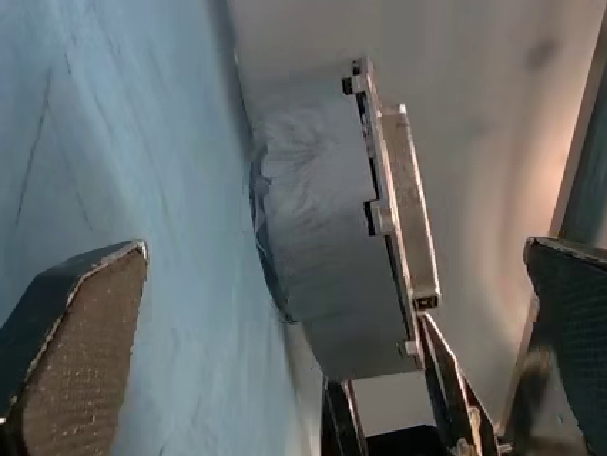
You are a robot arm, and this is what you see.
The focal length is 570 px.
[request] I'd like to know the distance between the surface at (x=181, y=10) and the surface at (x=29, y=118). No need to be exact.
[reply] Approximately 254 millimeters.
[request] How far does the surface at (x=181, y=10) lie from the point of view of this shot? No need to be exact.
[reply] Looks like 395 millimeters.
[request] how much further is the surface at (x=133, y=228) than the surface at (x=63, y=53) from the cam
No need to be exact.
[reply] By about 60 millimeters.
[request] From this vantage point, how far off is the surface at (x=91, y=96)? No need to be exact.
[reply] Somewhere near 221 millimeters.
